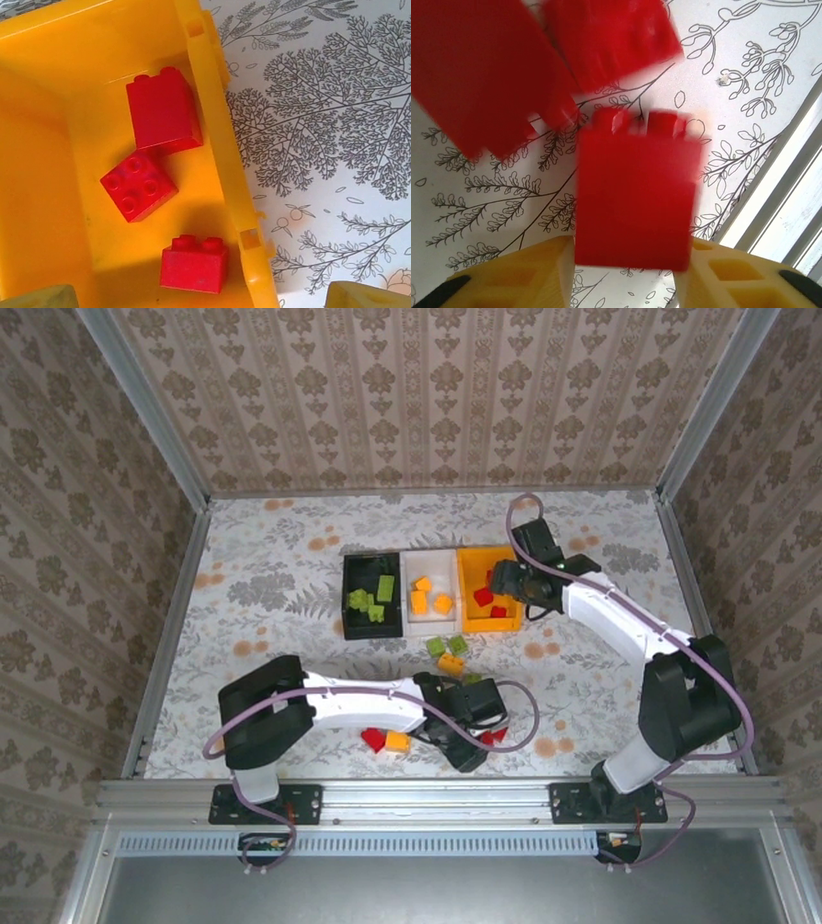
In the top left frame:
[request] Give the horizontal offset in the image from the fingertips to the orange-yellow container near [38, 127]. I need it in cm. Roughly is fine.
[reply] 9 centimeters to the left.
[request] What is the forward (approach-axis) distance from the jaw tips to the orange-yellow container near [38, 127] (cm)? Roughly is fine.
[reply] 13 centimeters.
